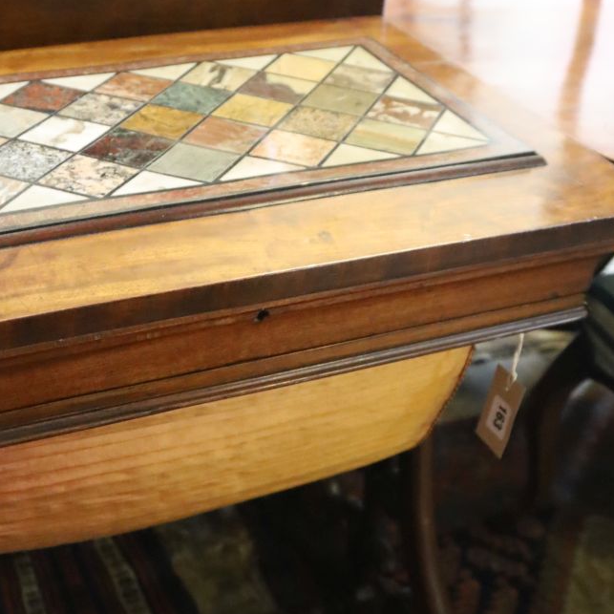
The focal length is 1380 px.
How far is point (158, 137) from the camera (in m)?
0.933
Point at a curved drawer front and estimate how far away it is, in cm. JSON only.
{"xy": [194, 457], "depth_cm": 94.0}
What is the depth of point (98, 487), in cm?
92.7
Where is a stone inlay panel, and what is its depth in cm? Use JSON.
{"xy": [133, 144], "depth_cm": 92.2}
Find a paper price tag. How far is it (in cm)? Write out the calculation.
Position in the image: (499, 411)
Opposite edges: (493, 452), (508, 371)
Size in the image = √((508 - 493)² + (452 - 371)²) = 82 px
Real size ≈ 5.7 cm
Distance = focal length · real size / size in the image = 1380 · 5.7 / 82 = 95.9 cm
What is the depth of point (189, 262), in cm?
81.2
